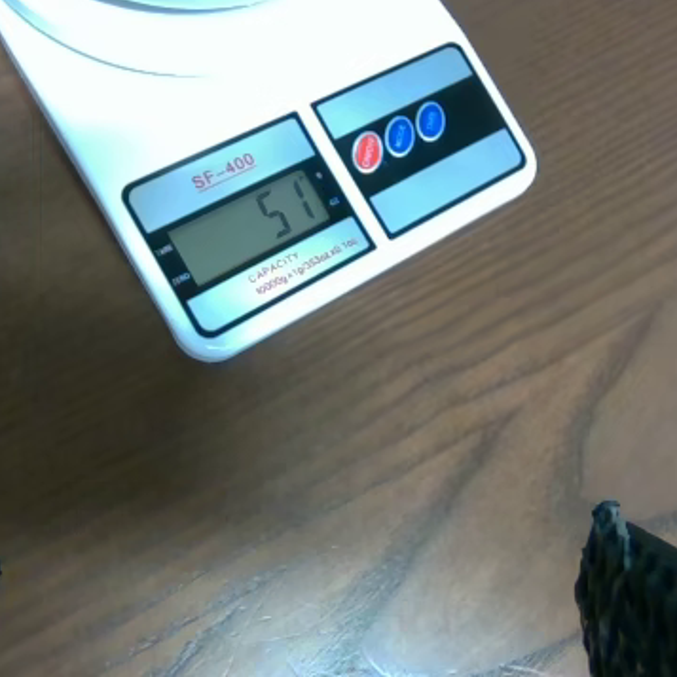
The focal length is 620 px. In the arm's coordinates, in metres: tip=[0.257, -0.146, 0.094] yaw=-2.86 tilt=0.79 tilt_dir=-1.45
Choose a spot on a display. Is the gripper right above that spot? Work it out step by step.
Display: at (279, 211)
Going straight down, the gripper lands at: (233, 547)
Error right in the image: about 0.010 m
Error up in the image: about 0.105 m
Image right, in the arm's axes = (cos(yaw), sin(yaw)) = (cos(-2.86), sin(-2.86)) = (-0.961, -0.278)
Image up, in the arm's axes = (-sin(yaw), cos(yaw)) = (0.278, -0.961)
Move = error right * image right + error up * image up = 0.010 * (-0.961, -0.278) + 0.105 * (0.278, -0.961) = (0.020, -0.104) m
New position = tip + move = (0.257, -0.146) + (0.020, -0.104) = (0.277, -0.250) m
Length of the move = sqrt(0.020^2 + (-0.104)^2) = 0.106 m
Lined up (within 0.02 m)? 0.106 >= 0.02, so no
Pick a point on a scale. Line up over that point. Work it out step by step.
Scale: at (292, 137)
Going straight down, the gripper lands at: (233, 547)
Error right in the image: about 0.013 m
Error up in the image: about 0.133 m
Image right, in the arm's axes = (cos(yaw), sin(yaw)) = (cos(-2.86), sin(-2.86)) = (-0.961, -0.278)
Image up, in the arm's axes = (-sin(yaw), cos(yaw)) = (0.278, -0.961)
Move = error right * image right + error up * image up = 0.013 * (-0.961, -0.278) + 0.133 * (0.278, -0.961) = (0.024, -0.131) m
New position = tip + move = (0.257, -0.146) + (0.024, -0.131) = (0.281, -0.277) m
Length of the move = sqrt(0.024^2 + (-0.131)^2) = 0.133 m
Lined up before the move (within 0.02 m)? 0.133 >= 0.02, so no
